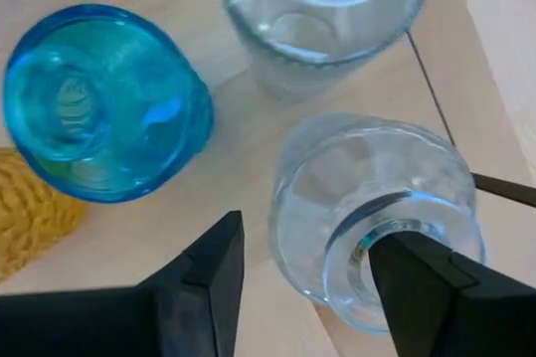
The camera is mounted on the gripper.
How wide does the teal vase measure?
I'd estimate 2.5 in.

From where this photo was taken, how far away is the teal vase?
I'd say 3.9 in.

